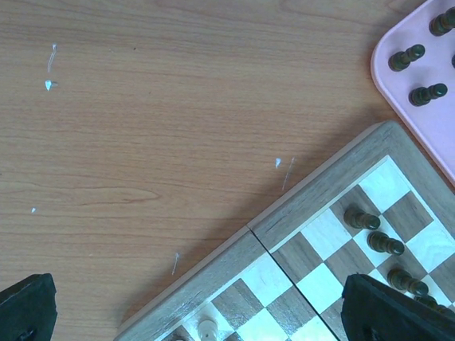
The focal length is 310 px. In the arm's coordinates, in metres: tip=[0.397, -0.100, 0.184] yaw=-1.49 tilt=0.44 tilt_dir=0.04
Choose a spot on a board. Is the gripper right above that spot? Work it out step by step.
Board: at (269, 287)
Where the gripper would land: (194, 224)
Error right in the image ≈ 0.057 m
Error up in the image ≈ -0.046 m
Image right, in the arm's axes = (cos(yaw), sin(yaw)) = (cos(-1.49), sin(-1.49)) = (0.081, -0.997)
Image up, in the arm's axes = (-sin(yaw), cos(yaw)) = (0.997, 0.081)
Move = error right × image right + error up × image up = 0.057 × (0.081, -0.997) + (-0.046) × (0.997, 0.081) = (-0.041, -0.061) m
New position = tip + move = (0.397, -0.100) + (-0.041, -0.061) = (0.356, -0.161) m
Length of the move = √((-0.041)² + (-0.061)²) = 0.073 m
Lined up (within 0.02 m)? 0.073 ≥ 0.02, so no
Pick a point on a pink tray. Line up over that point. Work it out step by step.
Pink tray: at (431, 122)
Where the gripper would land: (194, 224)
Error right in the image ≈ 0.202 m
Error up in the image ≈ 0.087 m
Image right, in the arm's axes = (cos(yaw), sin(yaw)) = (cos(-1.49), sin(-1.49)) = (0.081, -0.997)
Image up, in the arm's axes = (-sin(yaw), cos(yaw)) = (0.997, 0.081)
Move = error right × image right + error up × image up = 0.202 × (0.081, -0.997) + 0.087 × (0.997, 0.081) = (0.103, -0.194) m
New position = tip + move = (0.397, -0.100) + (0.103, -0.194) = (0.500, -0.294) m
Length of the move = √(0.103² + (-0.194)²) = 0.220 m
Lined up before the move (within 0.02 m)? 0.220 ≥ 0.02, so no
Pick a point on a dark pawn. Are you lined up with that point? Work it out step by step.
Dark pawn: at (379, 241)
Where the gripper would land: (194, 224)
Error right in the image ≈ 0.137 m
Error up in the image ≈ -0.009 m
Image right, in the arm's axes = (cos(yaw), sin(yaw)) = (cos(-1.49), sin(-1.49)) = (0.081, -0.997)
Image up, in the arm's axes = (-sin(yaw), cos(yaw)) = (0.997, 0.081)
Move = error right × image right + error up × image up = 0.137 × (0.081, -0.997) + (-0.009) × (0.997, 0.081) = (0.002, -0.137) m
New position = tip + move = (0.397, -0.100) + (0.002, -0.137) = (0.399, -0.237) m
Length of the move = √(0.002² + (-0.137)²) = 0.137 m
Lined up (within 0.02 m)? 0.137 ≥ 0.02, so no
